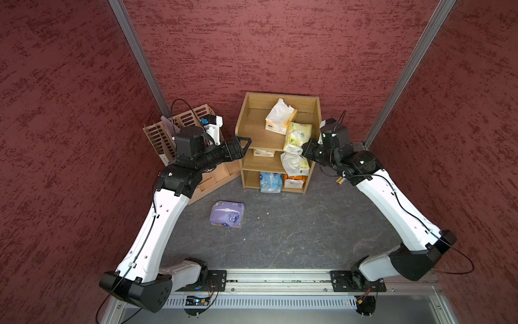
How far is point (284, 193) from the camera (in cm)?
100.5
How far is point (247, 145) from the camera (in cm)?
61.3
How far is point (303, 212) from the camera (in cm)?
94.5
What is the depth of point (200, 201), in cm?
97.4
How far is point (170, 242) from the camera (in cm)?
85.2
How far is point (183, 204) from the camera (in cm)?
45.2
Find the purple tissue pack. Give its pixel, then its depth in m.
(229, 213), 0.863 m
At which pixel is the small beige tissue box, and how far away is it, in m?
(257, 153), 0.918 m
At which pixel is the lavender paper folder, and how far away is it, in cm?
(172, 129), 95.0 cm
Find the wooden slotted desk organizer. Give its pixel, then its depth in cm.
(209, 178), 98.2 cm
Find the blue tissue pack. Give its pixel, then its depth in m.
(269, 182), 0.969 m
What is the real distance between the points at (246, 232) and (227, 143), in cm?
49.2
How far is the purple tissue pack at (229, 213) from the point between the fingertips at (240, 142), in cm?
36.6
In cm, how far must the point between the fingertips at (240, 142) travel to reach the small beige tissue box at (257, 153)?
26.1
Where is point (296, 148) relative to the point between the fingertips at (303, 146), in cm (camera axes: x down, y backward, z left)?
0.7, 0.2, 2.8
